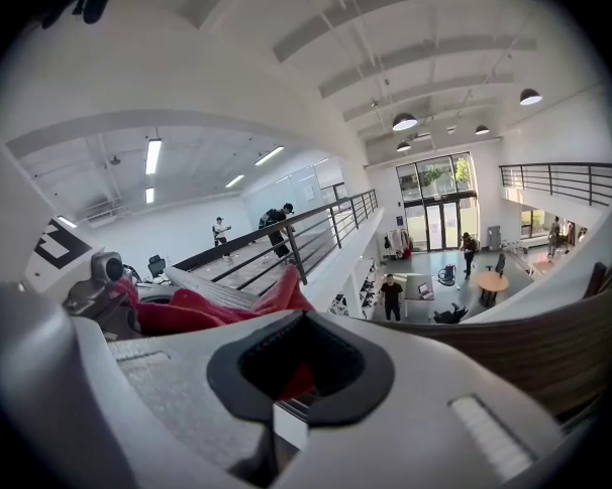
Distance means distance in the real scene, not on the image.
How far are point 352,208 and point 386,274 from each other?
12.462 feet

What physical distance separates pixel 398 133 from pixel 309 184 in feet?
14.075

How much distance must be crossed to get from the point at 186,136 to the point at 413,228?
8687mm

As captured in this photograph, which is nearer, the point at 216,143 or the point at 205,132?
the point at 205,132

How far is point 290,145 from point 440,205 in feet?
21.589

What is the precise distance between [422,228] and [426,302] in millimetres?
3718

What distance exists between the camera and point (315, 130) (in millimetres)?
2234

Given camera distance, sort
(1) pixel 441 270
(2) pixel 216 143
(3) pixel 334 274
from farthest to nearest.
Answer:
(1) pixel 441 270
(2) pixel 216 143
(3) pixel 334 274

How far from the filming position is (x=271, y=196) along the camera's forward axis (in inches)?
220.39

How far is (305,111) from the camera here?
2.022 meters

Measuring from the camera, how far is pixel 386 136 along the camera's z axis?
196.69 inches

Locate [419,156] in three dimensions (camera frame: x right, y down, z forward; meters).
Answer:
(4.542, -3.444, 4.677)

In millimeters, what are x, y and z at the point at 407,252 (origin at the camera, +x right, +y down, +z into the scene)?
(4600, 408, 6192)

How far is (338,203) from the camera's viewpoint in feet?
9.473

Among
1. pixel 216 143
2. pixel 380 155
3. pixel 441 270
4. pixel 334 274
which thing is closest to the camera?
pixel 334 274

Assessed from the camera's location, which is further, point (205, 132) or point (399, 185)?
point (399, 185)

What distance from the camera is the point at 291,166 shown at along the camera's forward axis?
4.801 metres

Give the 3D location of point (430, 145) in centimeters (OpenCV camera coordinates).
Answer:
(485.8, -377.0, 422.3)

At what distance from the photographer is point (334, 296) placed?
6.711 feet

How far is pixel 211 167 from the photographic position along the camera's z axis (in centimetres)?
461.7

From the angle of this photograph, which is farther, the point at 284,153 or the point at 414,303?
the point at 284,153

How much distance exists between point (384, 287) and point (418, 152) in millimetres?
5430

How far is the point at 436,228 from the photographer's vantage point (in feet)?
18.267
